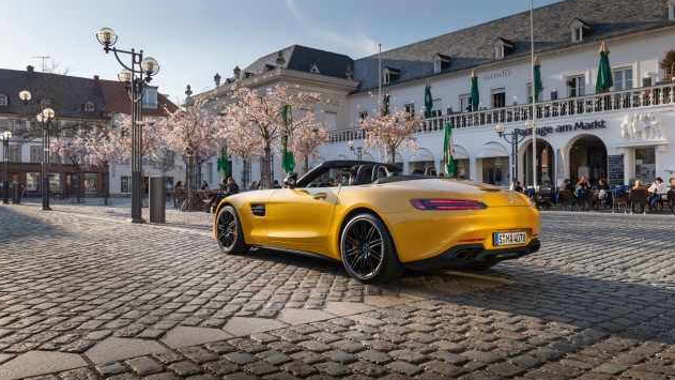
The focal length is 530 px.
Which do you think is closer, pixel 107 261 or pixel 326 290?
pixel 326 290

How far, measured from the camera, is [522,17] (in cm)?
3797

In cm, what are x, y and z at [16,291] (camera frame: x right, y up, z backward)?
(-314, -99, -513)

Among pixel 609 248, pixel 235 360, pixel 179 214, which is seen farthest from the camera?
pixel 179 214

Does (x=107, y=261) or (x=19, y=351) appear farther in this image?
(x=107, y=261)

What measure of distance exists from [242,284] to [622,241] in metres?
7.51

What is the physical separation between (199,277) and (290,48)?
43942 mm

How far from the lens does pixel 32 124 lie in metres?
45.3

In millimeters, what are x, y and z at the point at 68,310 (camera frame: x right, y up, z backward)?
(-2219, -998, -4344)

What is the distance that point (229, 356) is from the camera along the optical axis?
3221mm

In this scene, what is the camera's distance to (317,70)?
46.4m

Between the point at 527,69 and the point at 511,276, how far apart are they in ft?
103

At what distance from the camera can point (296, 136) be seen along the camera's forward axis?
36505 millimetres

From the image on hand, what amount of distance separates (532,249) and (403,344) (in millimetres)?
2641

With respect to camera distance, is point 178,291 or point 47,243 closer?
point 178,291

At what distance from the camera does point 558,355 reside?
11.0 feet

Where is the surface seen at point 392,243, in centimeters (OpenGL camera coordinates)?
(54, -53, -531)

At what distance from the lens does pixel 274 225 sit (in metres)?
6.95

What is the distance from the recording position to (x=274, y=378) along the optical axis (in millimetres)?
2889

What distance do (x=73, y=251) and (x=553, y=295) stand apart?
7133 millimetres

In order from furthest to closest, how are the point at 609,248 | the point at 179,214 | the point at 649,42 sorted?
the point at 649,42 → the point at 179,214 → the point at 609,248

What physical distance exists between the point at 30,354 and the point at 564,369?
3.17 m

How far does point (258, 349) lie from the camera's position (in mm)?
3387
